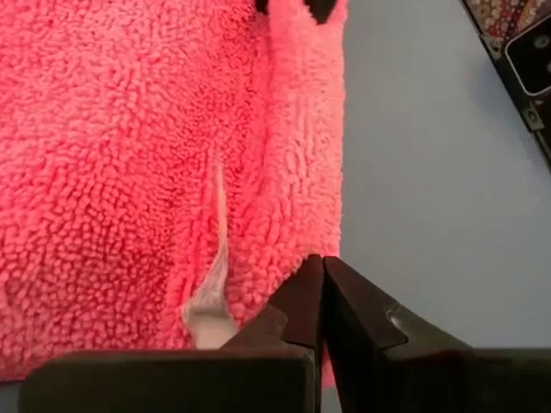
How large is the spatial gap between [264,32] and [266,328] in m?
0.139

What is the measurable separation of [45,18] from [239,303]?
0.112 m

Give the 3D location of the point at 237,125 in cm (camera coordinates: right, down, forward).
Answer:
(-1.5, -3.1, 14.5)

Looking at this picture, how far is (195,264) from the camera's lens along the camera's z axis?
119mm

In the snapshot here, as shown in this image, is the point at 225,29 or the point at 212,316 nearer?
the point at 212,316

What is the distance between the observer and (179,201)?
0.418ft

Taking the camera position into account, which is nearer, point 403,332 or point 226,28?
point 403,332

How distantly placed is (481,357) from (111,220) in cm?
10.3

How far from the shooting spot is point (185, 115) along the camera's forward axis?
13.6cm

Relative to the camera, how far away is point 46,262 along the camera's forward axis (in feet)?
0.329

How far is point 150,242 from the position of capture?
117 mm

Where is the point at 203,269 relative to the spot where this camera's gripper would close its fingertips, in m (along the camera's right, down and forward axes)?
(-0.036, 0.000, 0.008)

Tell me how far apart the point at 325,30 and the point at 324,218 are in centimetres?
8.2

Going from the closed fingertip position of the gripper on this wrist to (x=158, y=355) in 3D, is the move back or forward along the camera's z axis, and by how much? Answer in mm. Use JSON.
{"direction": "back", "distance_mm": 73}

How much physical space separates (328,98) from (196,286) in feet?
0.263

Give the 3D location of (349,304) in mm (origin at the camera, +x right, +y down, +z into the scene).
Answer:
(15, 20, 74)

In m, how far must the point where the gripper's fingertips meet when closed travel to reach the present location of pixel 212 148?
0.062

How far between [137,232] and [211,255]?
2.4cm

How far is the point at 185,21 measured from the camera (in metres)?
0.144

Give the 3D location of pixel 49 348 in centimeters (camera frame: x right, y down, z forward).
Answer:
(-6.1, 3.8, 10.1)

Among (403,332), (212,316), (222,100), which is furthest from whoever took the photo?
(222,100)

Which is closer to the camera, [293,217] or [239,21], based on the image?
[293,217]

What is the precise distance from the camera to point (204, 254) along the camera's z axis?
11.9 centimetres

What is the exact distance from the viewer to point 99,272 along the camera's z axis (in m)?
0.108

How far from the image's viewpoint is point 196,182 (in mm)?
131

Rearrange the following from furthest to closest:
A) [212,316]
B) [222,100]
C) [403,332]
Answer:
[222,100]
[212,316]
[403,332]
